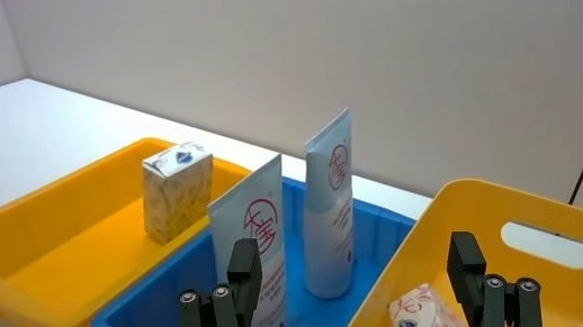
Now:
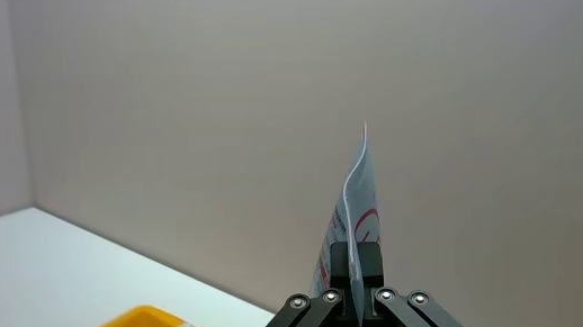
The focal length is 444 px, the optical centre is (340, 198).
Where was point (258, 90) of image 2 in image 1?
out of view
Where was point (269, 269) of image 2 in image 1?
[267, 106]
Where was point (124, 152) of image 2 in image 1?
[107, 1]
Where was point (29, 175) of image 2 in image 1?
[17, 44]
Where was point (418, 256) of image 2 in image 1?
[412, 68]
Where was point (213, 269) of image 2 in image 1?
[213, 116]
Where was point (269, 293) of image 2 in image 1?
[270, 133]
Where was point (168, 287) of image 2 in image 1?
[172, 137]
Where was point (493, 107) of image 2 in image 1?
out of view
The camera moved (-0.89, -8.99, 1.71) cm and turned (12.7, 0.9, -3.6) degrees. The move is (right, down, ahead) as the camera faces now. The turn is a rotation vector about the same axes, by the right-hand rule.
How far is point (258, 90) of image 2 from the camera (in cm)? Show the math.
Match in image 1: out of view, so can't triangulate
Depth ≈ 51.3 cm
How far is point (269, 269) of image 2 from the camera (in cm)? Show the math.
Match in image 1: (267, 106)
Lens distortion: small
Without the rotation = (267, 106) rotated by (-12.7, -0.9, 3.6) degrees = (264, 201)
Parallax in y = 201 - 269 = -68 px
Pixels from centre = 201 - 198 = 3 px
Depth = (focal length * move down - pixels from centre * move ahead) / parallax = (444 * (-8.99) - 3 * 1.71) / (-68) = (-3991.56 - 5.13) / (-68) = -3996.69 / (-68) = 58.8 cm
